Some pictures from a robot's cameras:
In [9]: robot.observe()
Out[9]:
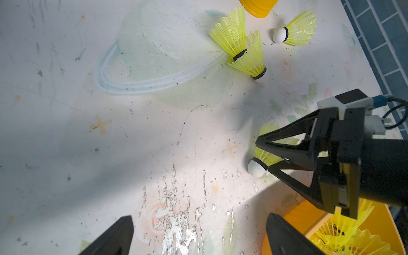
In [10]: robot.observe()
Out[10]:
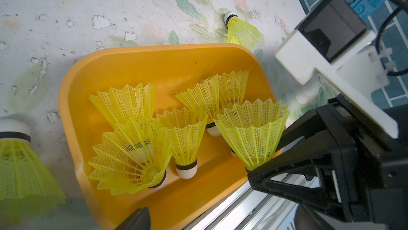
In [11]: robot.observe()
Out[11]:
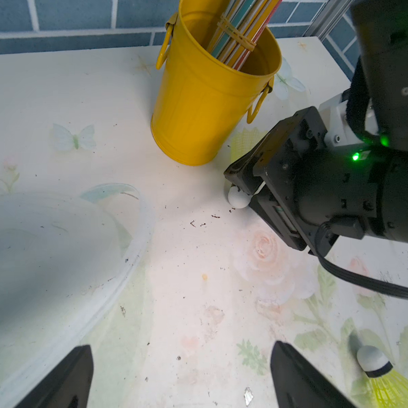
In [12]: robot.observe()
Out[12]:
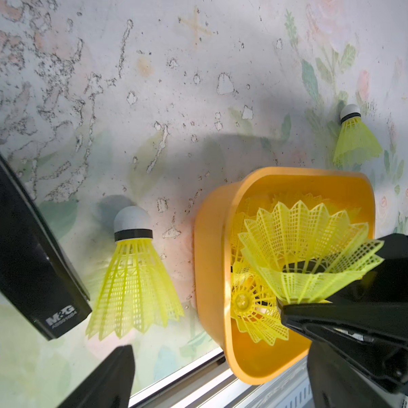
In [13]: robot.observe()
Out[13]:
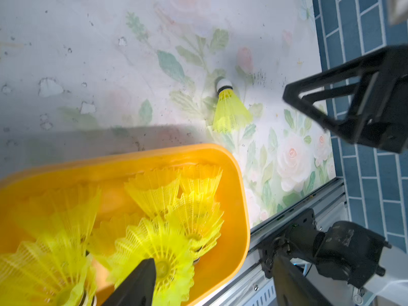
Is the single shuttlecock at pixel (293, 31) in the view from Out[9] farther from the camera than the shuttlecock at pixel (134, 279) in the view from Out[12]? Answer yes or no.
yes
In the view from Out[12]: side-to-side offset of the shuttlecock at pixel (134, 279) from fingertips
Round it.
left 6cm
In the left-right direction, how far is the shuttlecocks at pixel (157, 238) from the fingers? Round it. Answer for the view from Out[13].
left 6cm
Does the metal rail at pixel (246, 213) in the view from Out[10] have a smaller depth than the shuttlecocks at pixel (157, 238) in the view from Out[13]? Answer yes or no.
no
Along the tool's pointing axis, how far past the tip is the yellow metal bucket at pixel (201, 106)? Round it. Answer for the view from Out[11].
16cm
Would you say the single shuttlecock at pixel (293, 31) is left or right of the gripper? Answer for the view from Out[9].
right
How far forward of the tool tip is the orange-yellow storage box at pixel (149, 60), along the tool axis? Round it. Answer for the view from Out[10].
13cm
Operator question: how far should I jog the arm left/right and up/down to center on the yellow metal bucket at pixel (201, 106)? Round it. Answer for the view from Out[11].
right 2cm, then up 8cm
